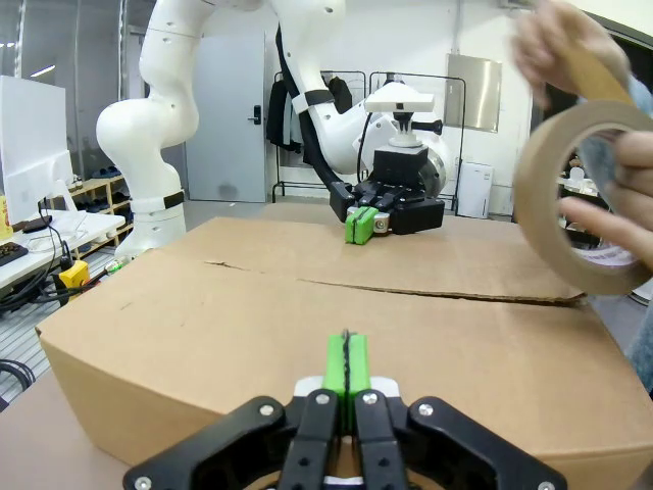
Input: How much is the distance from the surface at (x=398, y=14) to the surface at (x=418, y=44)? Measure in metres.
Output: around 0.41 m
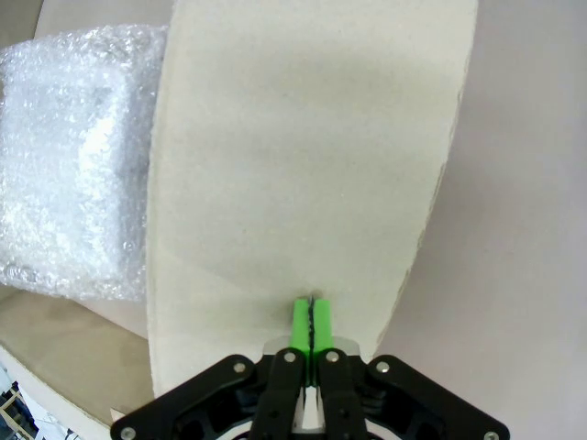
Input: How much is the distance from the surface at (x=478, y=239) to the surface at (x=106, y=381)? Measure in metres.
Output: around 0.32 m
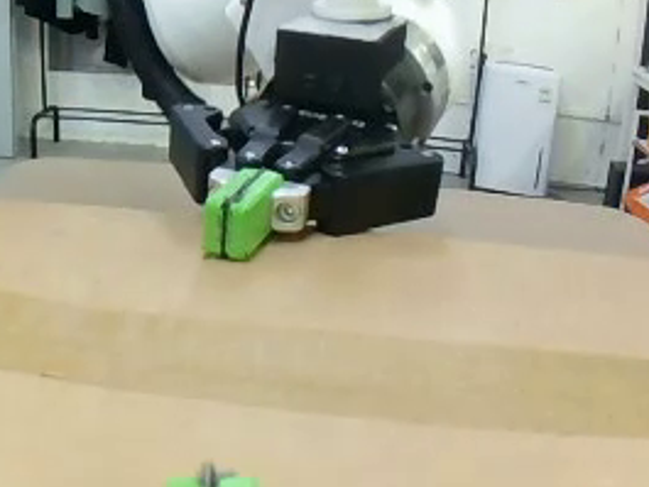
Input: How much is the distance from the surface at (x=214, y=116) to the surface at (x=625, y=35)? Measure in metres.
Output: around 4.14 m
